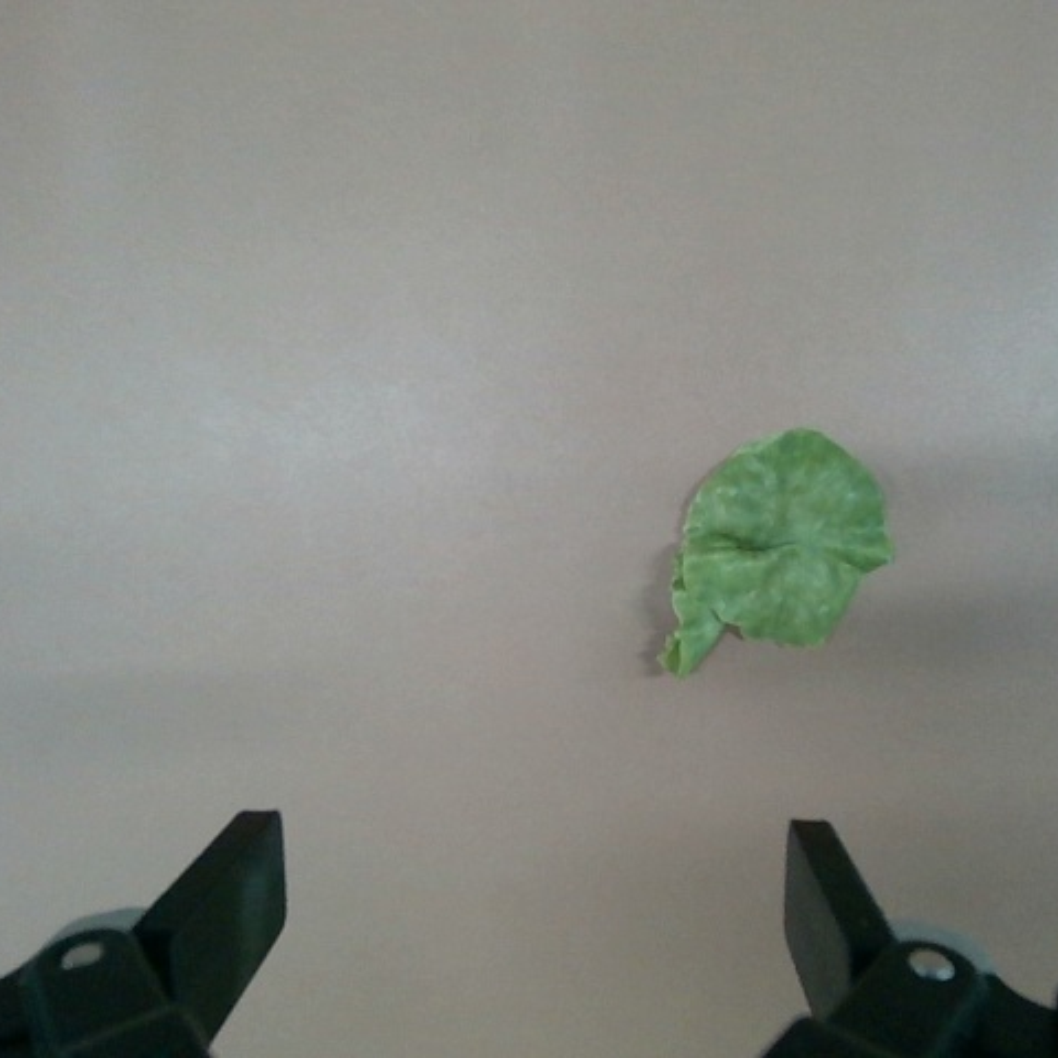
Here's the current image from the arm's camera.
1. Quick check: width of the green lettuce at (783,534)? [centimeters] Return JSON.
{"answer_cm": 10.9}
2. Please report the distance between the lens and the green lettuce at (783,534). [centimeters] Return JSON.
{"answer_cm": 43.3}
